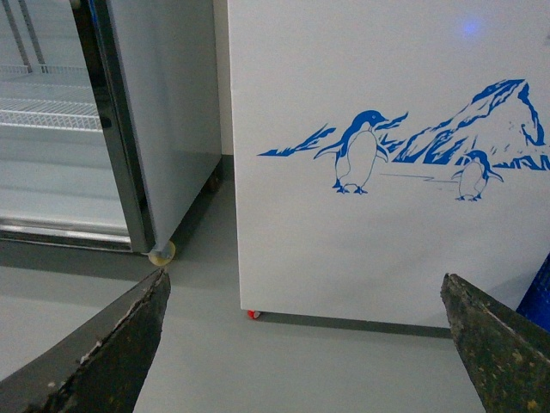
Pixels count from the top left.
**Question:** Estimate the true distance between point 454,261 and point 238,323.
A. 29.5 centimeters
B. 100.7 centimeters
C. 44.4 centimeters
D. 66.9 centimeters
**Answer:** C

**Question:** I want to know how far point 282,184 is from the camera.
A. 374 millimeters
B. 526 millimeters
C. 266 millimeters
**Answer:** B

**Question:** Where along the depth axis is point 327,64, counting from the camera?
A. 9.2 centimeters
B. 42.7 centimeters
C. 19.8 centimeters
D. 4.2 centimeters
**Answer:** B

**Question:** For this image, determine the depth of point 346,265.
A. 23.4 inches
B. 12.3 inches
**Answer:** A

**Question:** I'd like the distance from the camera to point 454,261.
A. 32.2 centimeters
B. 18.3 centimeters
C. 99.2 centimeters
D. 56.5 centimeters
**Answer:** D

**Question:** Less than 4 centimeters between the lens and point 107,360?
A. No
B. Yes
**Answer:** A

